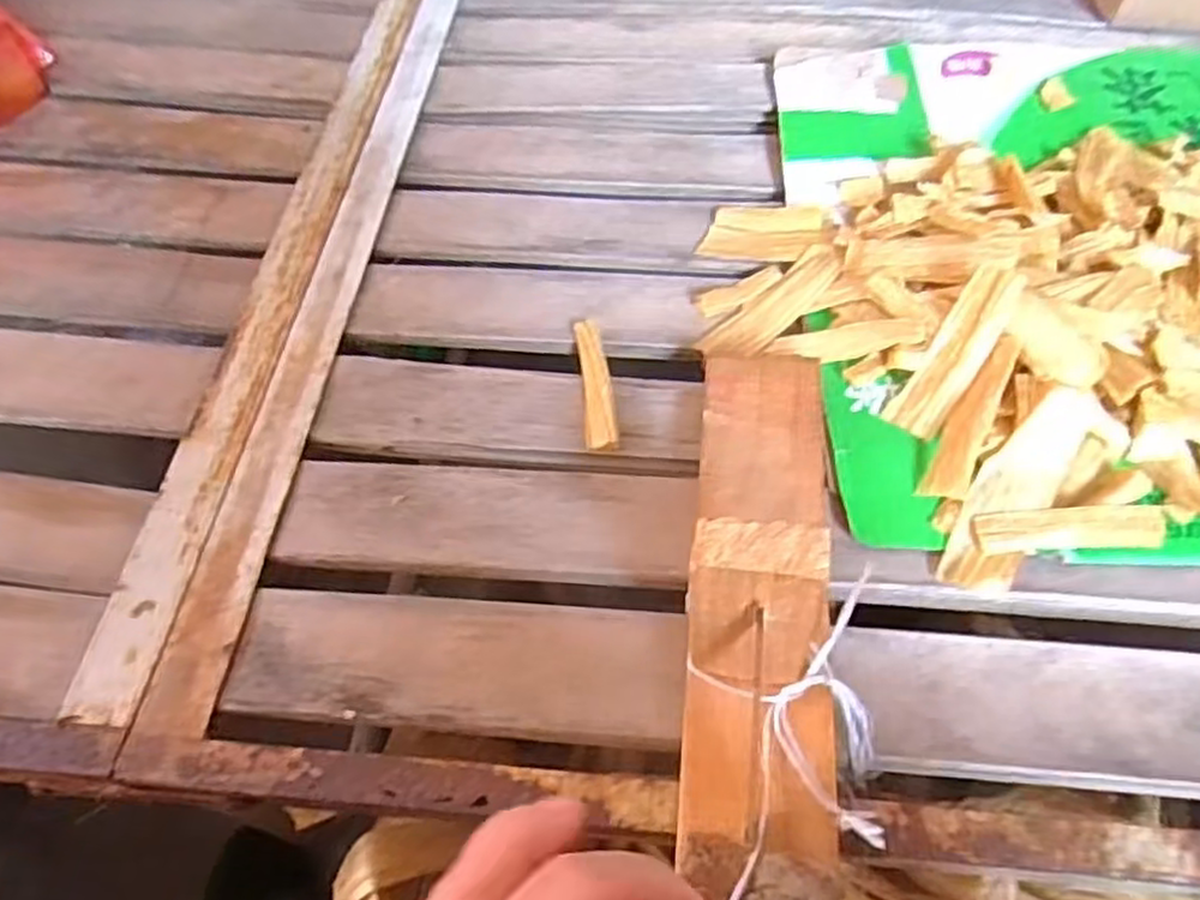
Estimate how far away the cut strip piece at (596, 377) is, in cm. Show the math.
Opposite edges: (589, 319), (602, 451)
Physical size: about 7.3 cm
Size in pixels = sqrt((602 - 589)^2 + (451 - 319)^2) = 133 px
Focal length: about 800 px
Distance = focal length * physical size / size in pixels = 800 * 7.3 / 133 = 43.9 cm
